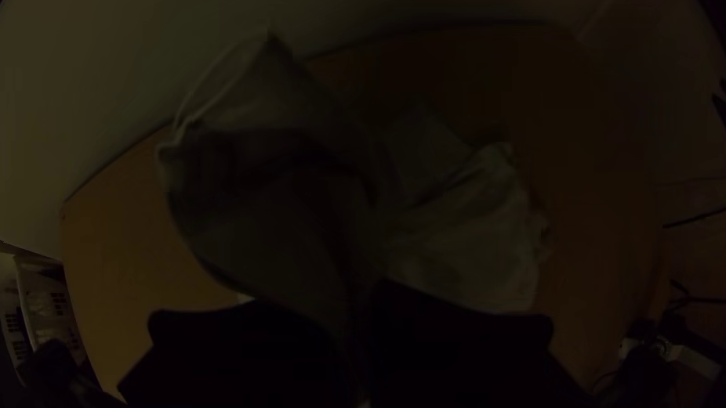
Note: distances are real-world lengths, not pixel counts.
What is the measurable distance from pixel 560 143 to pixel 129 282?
701mm

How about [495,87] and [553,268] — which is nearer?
[553,268]

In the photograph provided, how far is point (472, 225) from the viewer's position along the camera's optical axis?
0.969ft

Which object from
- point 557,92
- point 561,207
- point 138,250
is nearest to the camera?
point 138,250

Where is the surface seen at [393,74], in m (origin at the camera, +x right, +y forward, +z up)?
(0.046, 0.359, 0.187)

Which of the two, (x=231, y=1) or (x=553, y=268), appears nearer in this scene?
(x=231, y=1)

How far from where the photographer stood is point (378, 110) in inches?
13.47

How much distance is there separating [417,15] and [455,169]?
0.936ft

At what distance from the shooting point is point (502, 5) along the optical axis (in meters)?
0.386

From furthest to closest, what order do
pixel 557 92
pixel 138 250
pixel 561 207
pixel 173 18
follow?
1. pixel 557 92
2. pixel 561 207
3. pixel 138 250
4. pixel 173 18

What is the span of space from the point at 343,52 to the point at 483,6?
0.307 meters

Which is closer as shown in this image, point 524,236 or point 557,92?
point 524,236

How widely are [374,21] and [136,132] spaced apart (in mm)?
427

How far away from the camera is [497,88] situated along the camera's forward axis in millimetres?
366

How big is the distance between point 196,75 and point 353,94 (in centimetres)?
22.5

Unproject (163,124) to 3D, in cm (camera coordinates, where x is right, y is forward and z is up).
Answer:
(-32.4, 34.1, 13.3)

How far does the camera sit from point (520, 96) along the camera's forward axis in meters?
0.367

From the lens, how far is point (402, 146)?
33.0cm

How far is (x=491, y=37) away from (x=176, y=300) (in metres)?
0.668

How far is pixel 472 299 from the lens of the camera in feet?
0.936

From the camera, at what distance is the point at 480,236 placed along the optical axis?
296mm

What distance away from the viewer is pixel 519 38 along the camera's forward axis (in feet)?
1.339

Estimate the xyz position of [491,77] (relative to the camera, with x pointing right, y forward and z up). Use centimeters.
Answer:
(21.0, 37.1, 20.6)
